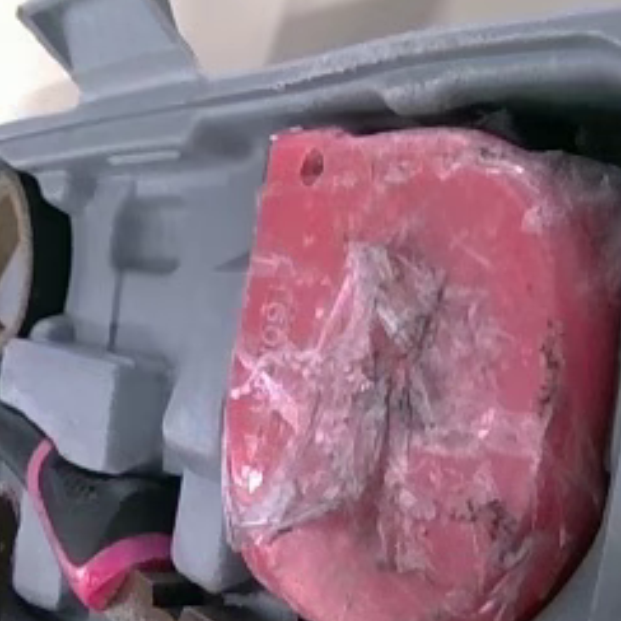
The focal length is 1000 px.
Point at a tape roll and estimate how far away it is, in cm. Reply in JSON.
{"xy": [16, 276], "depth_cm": 20.9}
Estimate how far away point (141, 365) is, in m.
0.174
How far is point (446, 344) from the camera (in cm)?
9.6
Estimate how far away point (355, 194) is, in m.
0.108
